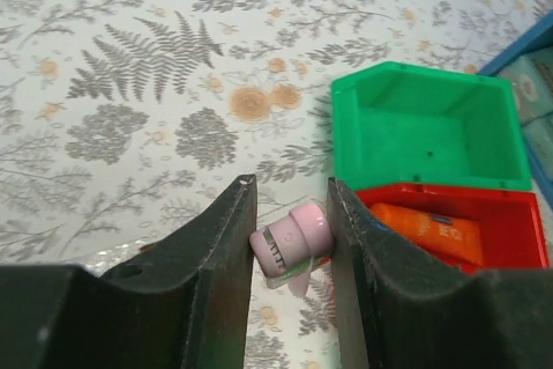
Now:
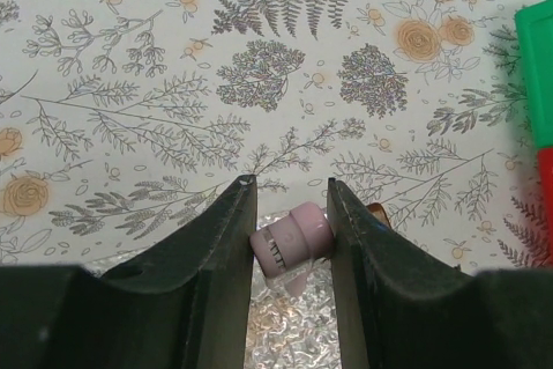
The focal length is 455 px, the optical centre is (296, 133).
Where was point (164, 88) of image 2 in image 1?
[17, 144]
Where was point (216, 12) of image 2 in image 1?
[73, 80]
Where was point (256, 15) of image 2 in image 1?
[109, 83]
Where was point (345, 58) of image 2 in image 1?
[184, 119]
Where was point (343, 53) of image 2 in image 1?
[182, 115]
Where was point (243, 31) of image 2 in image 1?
[95, 96]
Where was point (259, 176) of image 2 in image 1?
[95, 219]
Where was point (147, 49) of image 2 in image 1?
[6, 111]
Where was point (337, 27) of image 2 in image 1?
[180, 93]
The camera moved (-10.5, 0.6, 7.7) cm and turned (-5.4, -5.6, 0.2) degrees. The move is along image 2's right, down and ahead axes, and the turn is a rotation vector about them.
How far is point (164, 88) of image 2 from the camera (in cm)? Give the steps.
Match in image 1: (17, 144)
Lens distortion: small
Corrected for the turn = (17, 144) rotated by (5.4, 5.6, -0.2) degrees = (74, 102)
Disparity in x = 74 − 164 = -90 px
Pixels from centre = 74 − 296 = -222 px
Depth = (focal length × move right − pixels from centre × move ahead) ÷ disparity = (455 × (-10.5) − (-222) × 7.7) ÷ (-90) = (-4777.5 − (-1709.4)) ÷ (-90) = -3068.1 ÷ (-90) = 34.1 cm
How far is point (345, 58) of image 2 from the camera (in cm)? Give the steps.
Match in image 1: (184, 119)
Lens distortion: small
Corrected for the turn = (184, 119) rotated by (5.4, 5.6, -0.2) degrees = (229, 77)
Disparity in x = 229 − 345 = -116 px
Pixels from centre = 229 − 296 = -67 px
Depth = (focal length × move right − pixels from centre × move ahead) ÷ disparity = (455 × (-10.5) − (-67) × 7.7) ÷ (-116) = (-4777.5 − (-515.9)) ÷ (-116) = -4261.6 ÷ (-116) = 36.7 cm
